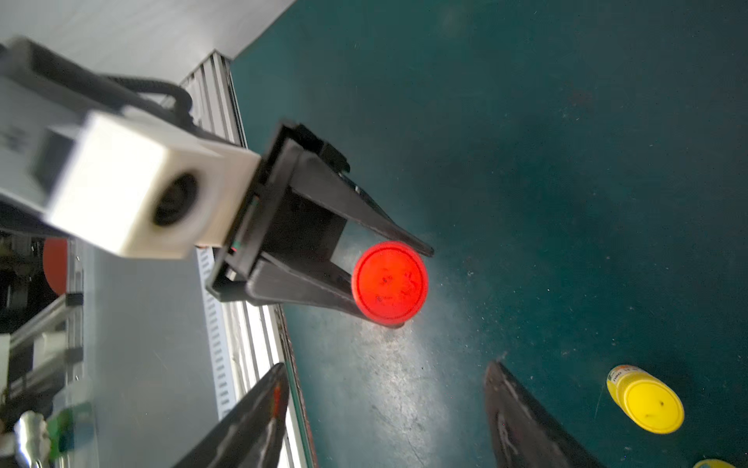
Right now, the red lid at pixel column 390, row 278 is 0.035 m from the gripper tips.
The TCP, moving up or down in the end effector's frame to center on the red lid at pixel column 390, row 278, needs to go 0.020 m up.
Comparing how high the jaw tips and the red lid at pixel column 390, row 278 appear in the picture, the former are lower.
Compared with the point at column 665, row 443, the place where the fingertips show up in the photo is higher.
